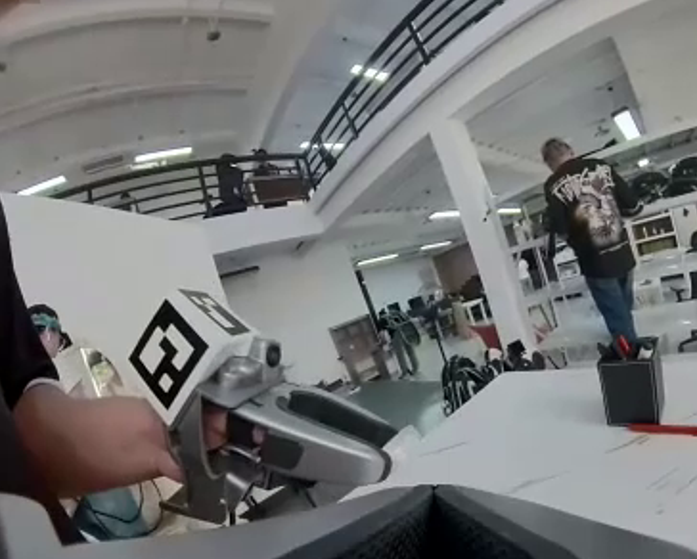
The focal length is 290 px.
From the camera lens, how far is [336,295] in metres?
5.32

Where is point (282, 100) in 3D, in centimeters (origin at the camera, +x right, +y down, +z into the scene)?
(-124.9, -307.0, 500.5)

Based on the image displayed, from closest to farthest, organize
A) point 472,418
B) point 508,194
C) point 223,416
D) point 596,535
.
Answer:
1. point 596,535
2. point 223,416
3. point 472,418
4. point 508,194

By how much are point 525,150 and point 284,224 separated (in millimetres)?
3519

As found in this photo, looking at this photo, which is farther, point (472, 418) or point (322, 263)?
point (322, 263)

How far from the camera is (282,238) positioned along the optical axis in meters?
4.28

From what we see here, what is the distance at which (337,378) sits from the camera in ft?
16.25

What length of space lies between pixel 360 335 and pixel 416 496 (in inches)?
204.18

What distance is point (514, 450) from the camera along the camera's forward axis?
0.37m

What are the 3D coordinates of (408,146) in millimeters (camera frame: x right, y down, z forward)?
(507, -1272, 2701)

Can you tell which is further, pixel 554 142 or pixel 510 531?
pixel 554 142

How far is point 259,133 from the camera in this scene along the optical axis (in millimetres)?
5959

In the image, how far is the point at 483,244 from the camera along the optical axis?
219.1 cm

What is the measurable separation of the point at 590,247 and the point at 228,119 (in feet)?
23.62

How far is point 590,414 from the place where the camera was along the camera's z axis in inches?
13.71

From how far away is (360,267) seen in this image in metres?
5.23

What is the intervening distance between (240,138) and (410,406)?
6.86 m

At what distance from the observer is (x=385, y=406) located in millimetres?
3308

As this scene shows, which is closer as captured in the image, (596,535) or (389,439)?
(596,535)

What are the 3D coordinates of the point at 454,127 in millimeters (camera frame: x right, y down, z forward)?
(818, -1340, 2326)

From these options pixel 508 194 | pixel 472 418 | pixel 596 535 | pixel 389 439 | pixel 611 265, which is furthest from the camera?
pixel 508 194

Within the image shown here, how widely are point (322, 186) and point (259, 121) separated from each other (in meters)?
3.02

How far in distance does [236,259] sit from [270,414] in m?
4.83
